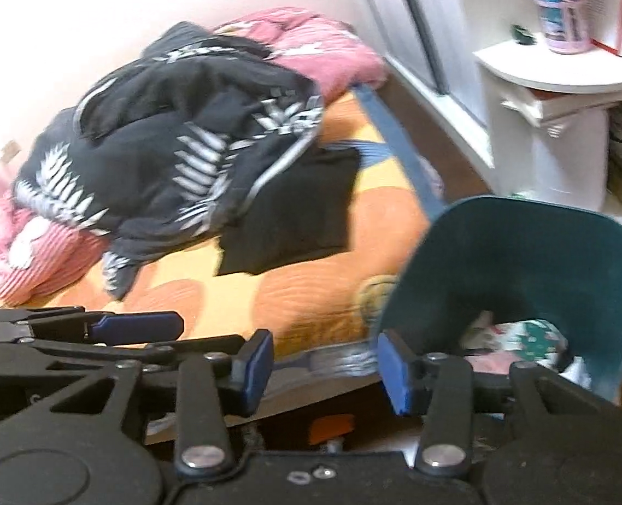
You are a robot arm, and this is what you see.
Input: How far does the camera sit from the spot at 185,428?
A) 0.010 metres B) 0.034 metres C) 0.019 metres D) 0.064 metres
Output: D) 0.064 metres
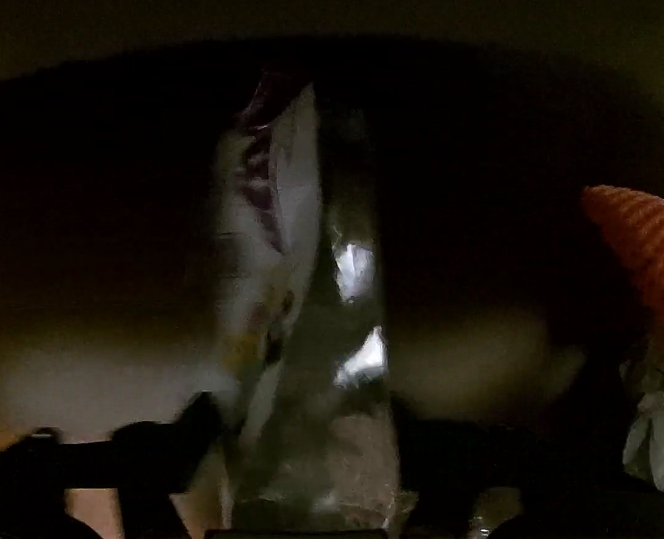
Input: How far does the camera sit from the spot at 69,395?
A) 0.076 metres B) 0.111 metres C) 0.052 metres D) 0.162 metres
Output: D) 0.162 metres
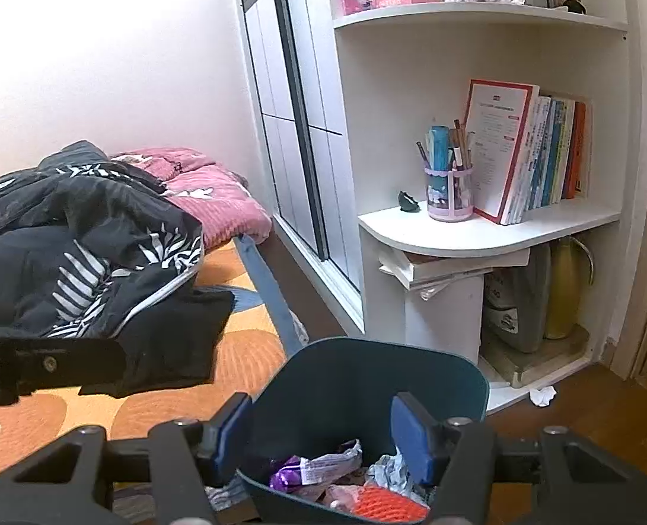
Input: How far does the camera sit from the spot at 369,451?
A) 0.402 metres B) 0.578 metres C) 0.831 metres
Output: B) 0.578 metres
